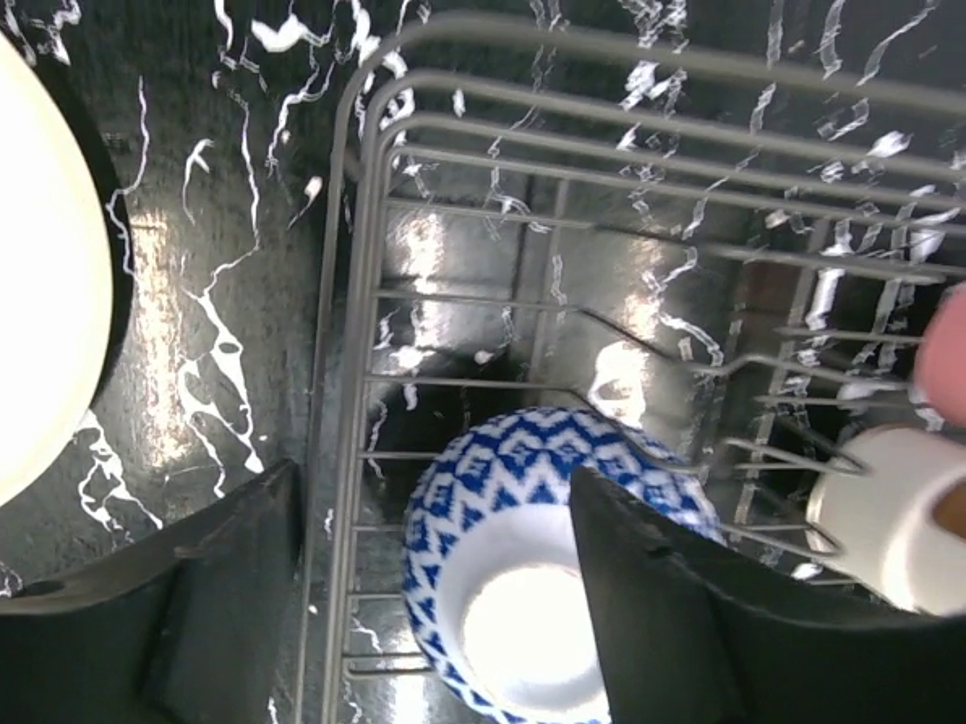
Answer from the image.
> Tell me whether the bowl located at (x=496, y=603) is left or right of the end effector.
right
> Tell me the sideways distance I'd have to cover to line up with the dish rack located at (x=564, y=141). In cm, please. No need to be exact.
4cm right
> distance left right from fingers to the plate located at (x=20, y=308), in cm? No need to be exact.
14cm left
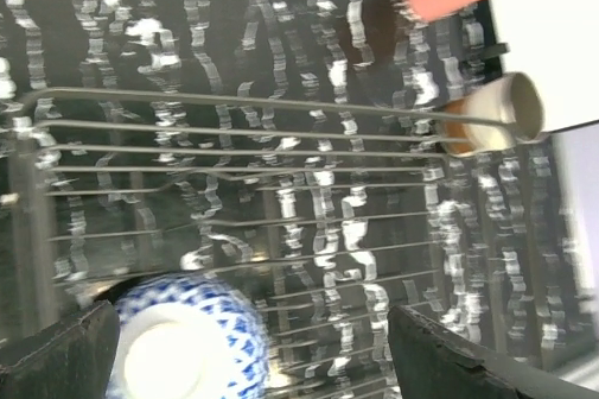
> Tell me whether the blue-and-white patterned bowl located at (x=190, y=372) is left or right of the end effector.
left
